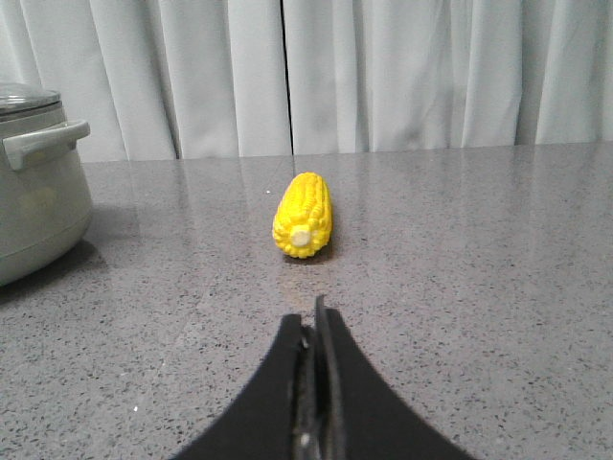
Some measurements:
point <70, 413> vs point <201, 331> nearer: point <70, 413>
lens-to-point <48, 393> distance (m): 0.264
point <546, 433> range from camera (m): 0.216
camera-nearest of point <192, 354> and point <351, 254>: point <192, 354>
